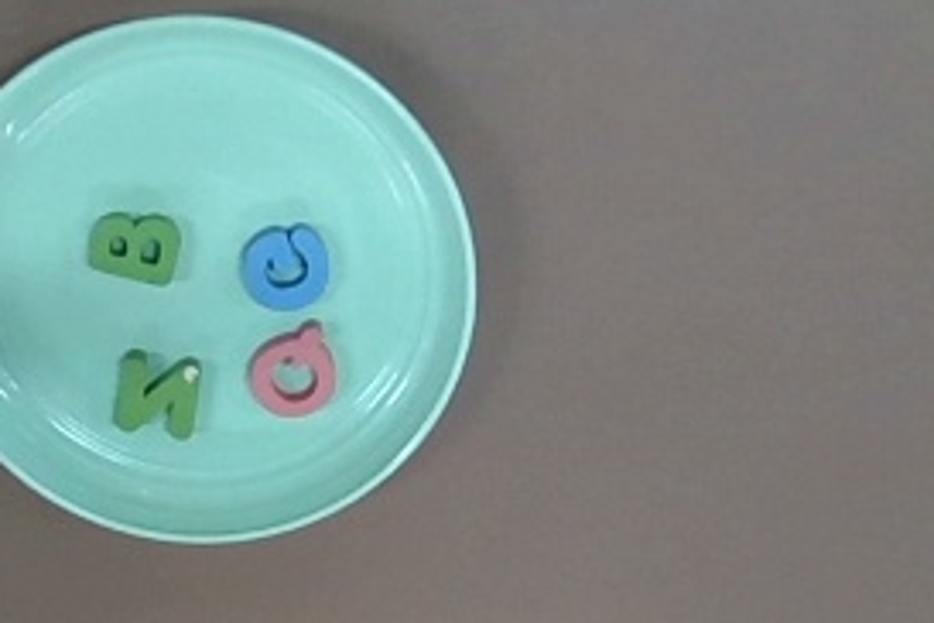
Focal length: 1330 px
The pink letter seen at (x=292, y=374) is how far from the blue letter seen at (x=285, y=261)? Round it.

around 2 inches

